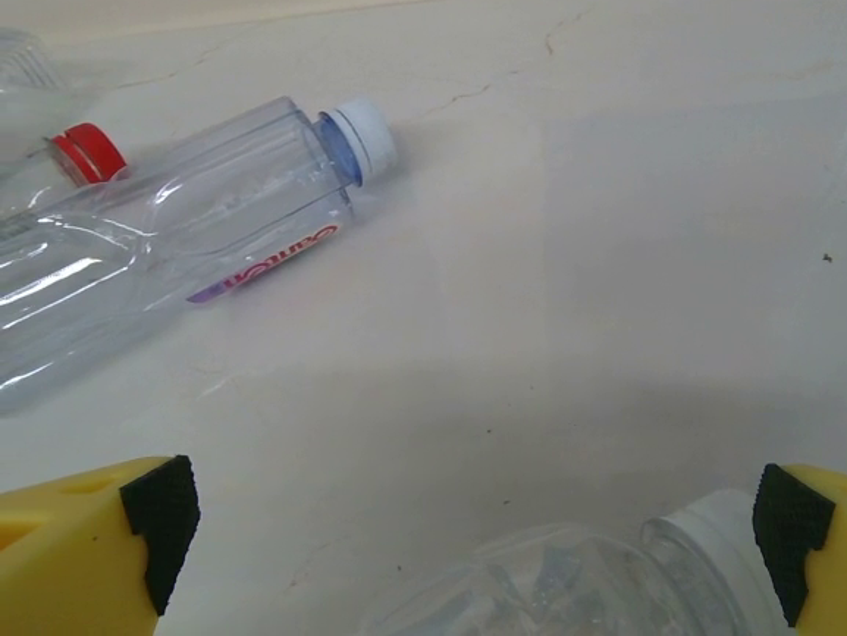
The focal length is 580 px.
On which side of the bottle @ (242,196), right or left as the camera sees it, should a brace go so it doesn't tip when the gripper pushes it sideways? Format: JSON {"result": "left"}
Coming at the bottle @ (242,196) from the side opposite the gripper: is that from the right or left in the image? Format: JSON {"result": "left"}
